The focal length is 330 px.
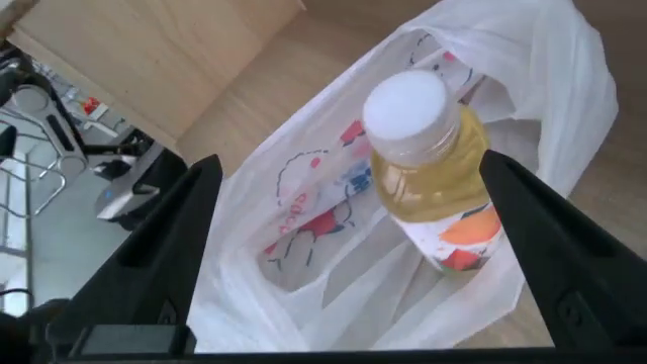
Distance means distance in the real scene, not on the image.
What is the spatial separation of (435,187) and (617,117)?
0.201m

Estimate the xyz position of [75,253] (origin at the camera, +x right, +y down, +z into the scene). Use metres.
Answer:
(-1.324, 0.385, 1.751)

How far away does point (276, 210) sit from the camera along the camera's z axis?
31.4 centimetres

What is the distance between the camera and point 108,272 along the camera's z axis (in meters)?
0.072

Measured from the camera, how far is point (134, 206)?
1.504 meters

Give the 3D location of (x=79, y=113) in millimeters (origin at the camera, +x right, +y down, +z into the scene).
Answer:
(-1638, -455, 2203)

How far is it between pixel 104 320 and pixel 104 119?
102.55 inches

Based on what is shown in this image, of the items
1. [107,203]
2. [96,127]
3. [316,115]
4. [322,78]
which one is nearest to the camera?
[316,115]

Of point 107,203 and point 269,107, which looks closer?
point 269,107

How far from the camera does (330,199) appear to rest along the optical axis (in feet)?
1.018

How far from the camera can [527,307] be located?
21.6 cm

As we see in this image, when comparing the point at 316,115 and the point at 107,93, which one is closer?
the point at 316,115

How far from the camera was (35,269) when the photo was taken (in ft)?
6.051

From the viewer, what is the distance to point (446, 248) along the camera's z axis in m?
0.194

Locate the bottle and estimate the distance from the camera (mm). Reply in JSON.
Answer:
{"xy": [425, 152], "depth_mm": 139}

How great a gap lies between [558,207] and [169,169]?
1654mm

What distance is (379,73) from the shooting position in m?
0.292

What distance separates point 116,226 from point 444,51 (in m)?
1.881

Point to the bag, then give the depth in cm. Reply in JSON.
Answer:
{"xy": [302, 252], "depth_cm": 30.5}
